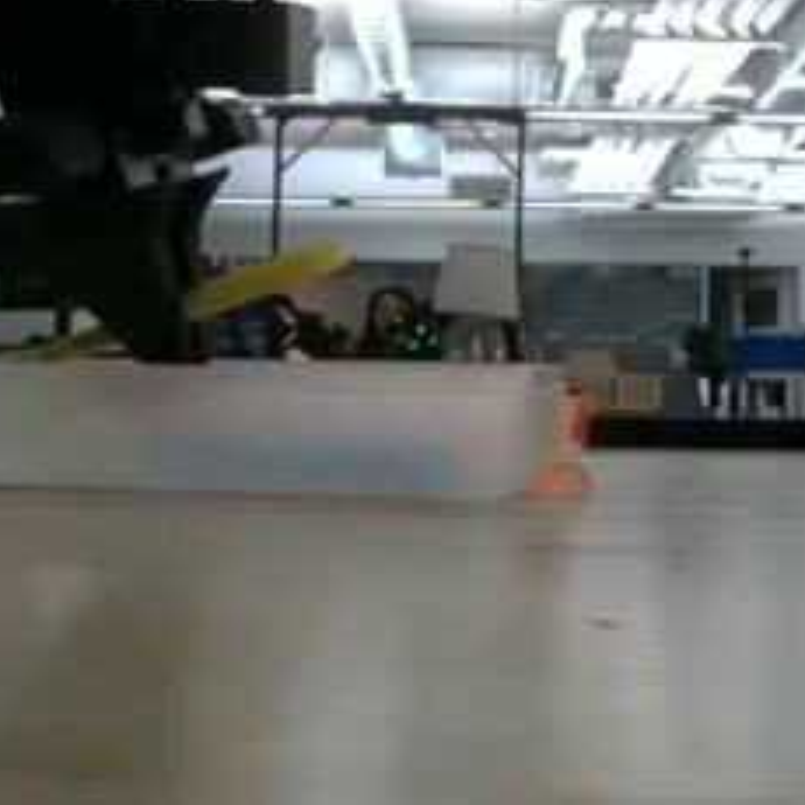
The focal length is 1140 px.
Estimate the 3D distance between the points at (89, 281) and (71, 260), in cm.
0.9
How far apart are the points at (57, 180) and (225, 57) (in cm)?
7.9
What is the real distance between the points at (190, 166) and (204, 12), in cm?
8.2
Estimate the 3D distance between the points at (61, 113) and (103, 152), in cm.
1.7
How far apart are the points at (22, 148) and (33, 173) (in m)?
0.007
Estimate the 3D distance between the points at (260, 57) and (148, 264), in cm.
7.9
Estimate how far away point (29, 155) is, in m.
0.310
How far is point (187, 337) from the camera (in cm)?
40.4
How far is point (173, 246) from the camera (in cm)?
42.0
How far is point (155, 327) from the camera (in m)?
0.395
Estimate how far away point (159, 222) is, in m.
0.384
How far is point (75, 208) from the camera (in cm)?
36.6
